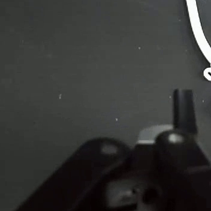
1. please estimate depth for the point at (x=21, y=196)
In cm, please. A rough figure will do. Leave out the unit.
54
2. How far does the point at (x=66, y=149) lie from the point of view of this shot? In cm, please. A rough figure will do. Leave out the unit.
51
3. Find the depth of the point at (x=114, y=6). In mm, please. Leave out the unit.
448
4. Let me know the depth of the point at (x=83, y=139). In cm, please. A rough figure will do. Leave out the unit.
50
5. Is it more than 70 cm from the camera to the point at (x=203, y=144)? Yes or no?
no
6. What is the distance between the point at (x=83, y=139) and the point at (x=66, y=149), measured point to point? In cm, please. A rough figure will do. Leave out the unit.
2
